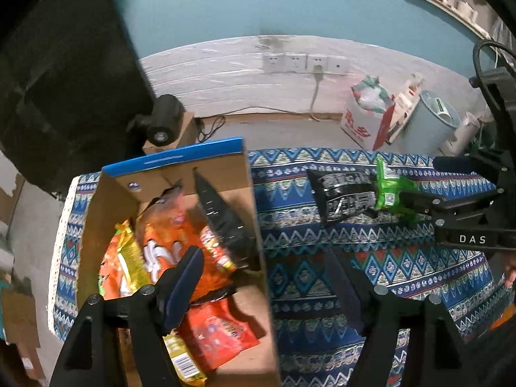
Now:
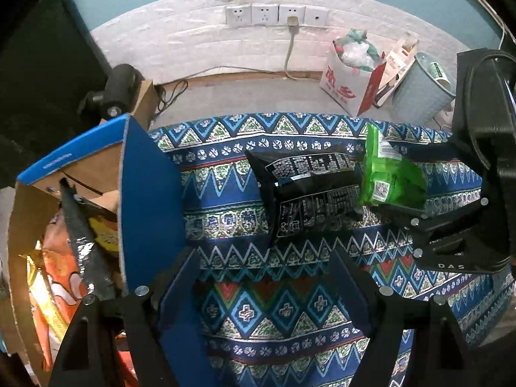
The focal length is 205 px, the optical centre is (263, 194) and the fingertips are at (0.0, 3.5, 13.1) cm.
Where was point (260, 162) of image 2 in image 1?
[315, 176]
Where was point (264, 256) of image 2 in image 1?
[317, 236]
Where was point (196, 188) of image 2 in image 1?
[267, 195]
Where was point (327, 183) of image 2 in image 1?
[355, 190]
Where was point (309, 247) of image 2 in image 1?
[344, 232]
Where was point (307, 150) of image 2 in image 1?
[342, 171]
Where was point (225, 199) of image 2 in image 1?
[289, 201]
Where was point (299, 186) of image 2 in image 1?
[339, 190]
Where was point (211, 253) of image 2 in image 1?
[279, 237]
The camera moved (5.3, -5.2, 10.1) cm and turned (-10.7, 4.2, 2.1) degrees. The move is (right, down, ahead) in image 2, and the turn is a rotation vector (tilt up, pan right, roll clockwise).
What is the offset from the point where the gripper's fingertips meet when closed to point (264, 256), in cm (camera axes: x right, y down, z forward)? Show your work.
Same point in image 1: (317, 236)
Lens distortion: small
Corrected for the turn = (317, 236) rotated by (10.7, -4.2, -2.1) degrees = (301, 195)
Disparity in y = 195 - 256 = -61 px
Pixels from centre = 195 - 194 = 1 px
Depth = (focal length * move down - pixels from centre * move ahead) / disparity = (205 * (-5.2) - 1 * 10.1) / (-61) = (-1066 - 10.1) / (-61) = -1076.1 / (-61) = 17.6 cm
Right of the camera = (x - centre x) * depth / focal length = (264 - 263) * 17.6 / 205 = 0.1 cm
Down from the camera = (y - centre y) * depth / focal length = (256 - 194) * 17.6 / 205 = 5.3 cm
Offset = (right, down, depth) - fingertips = (0.1, 5.3, 17.6) - (0.0, 3.5, 13.1) = (0.1, 1.8, 4.5) cm
Between the fingers? no
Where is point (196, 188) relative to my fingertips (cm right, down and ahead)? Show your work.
Same point in image 1: (267, 195)
Lens distortion: small
Corrected for the turn = (267, 195) rotated by (10.7, -4.2, -2.1) degrees = (251, 156)
Disparity in x = 251 - 196 = 55 px
Pixels from centre = 251 - 263 = -12 px
Depth = (focal length * move right - pixels from centre * move ahead) / disparity = (205 * 5.3 - (-12) * 10.1) / 55 = (1086.5 - (-121.2)) / 55 = 1207.7 / 55 = 22.0 cm
Right of the camera: about -7.5 cm
Down from the camera: about -0.6 cm
Offset = (right, down, depth) - fingertips = (-7.5, -0.6, 22.0) - (0.0, 3.5, 13.1) = (-7.5, -4.1, 8.9) cm
Between the fingers? no
